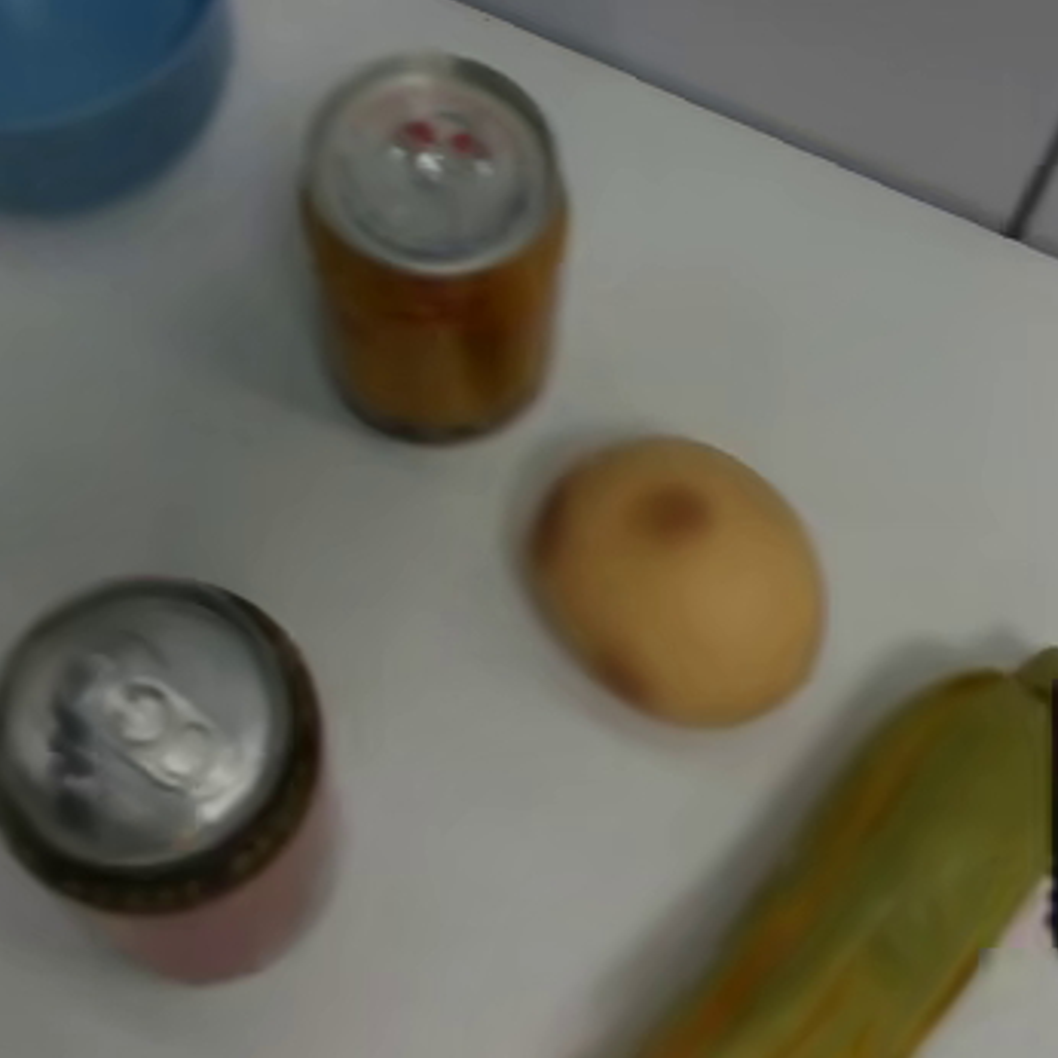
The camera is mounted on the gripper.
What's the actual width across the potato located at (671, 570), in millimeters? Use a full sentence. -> From the image, the width of the potato located at (671, 570) is estimated at 72 mm.
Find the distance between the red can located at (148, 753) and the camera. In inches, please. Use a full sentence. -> From the lens, the red can located at (148, 753) is about 12.6 in away.
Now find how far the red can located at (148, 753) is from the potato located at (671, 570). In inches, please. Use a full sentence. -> Measured in 3D, the distance from the potato located at (671, 570) to the red can located at (148, 753) is 5.1 in.
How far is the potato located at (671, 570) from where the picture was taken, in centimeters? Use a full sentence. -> Seen from the camera, the potato located at (671, 570) lies at a depth of 40.6 cm.
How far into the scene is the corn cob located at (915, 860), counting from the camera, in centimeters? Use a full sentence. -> Seen from the camera, the corn cob located at (915, 860) lies at a depth of 37.0 cm.
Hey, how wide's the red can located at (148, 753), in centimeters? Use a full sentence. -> From the image, the width of the red can located at (148, 753) is estimated at 5.8 cm.
